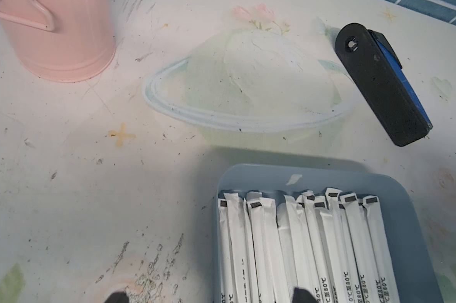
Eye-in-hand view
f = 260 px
**If I'm looking through this camera, how far away is the blue-and-black stapler in m? Digits only.**
0.316

**how far should the hand go to the side and up or down to be in front of the pink cup
Report lengths in m. Digits only. Use signs: + is right and down.**
(-0.113, -0.092)

**From the tips of the fingers, how far is it to the storage box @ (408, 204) in m? Digits only.**
0.232

**How far should I advance the hand so its fingertips are level with the pink cup in m? Digits only.**
0.134

**Determine the left-right offset of the blue-and-black stapler from the fingertips. Report lengths in m. Digits only. Use signs: + is right.**
0.214

